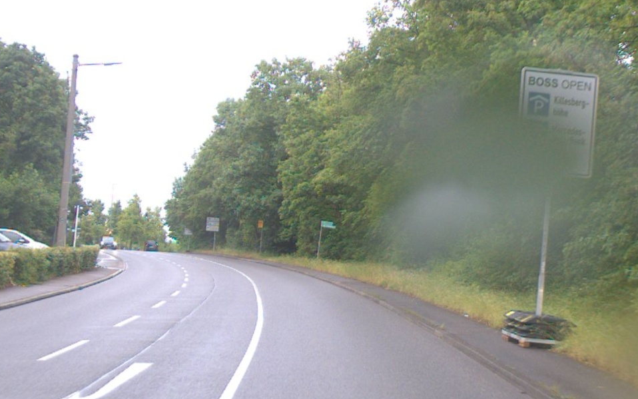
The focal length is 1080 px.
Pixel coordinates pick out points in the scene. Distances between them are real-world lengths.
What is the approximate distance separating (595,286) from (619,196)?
2.39 m

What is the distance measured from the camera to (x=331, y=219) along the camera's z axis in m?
71.2

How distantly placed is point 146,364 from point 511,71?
17.4m

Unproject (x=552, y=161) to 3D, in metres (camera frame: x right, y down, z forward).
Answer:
(3.76, -0.58, 17.20)

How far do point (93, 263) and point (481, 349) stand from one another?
35.4 metres

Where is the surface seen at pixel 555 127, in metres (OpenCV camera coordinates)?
(3.82, -1.11, 17.23)

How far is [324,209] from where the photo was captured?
75.5 m

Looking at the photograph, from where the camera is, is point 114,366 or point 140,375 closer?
point 140,375

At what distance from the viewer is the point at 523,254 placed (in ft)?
100

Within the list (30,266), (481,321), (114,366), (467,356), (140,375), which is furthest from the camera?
(30,266)

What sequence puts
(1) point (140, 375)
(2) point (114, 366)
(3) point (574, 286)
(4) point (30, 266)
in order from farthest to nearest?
1. (4) point (30, 266)
2. (3) point (574, 286)
3. (2) point (114, 366)
4. (1) point (140, 375)

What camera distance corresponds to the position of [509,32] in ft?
100

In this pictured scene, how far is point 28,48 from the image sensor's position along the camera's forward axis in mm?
79986

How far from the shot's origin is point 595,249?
24467 mm

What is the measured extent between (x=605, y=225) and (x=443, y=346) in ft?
19.4

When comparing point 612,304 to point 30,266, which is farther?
point 30,266

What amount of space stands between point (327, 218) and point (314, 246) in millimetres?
3971

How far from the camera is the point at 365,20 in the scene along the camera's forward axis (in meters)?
42.1

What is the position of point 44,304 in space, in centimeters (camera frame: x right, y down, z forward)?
(-681, 251, 2713)

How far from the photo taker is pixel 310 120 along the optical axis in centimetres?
7326

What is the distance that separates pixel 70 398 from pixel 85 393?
509 mm

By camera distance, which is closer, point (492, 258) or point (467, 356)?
point (467, 356)

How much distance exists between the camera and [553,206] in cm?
2778
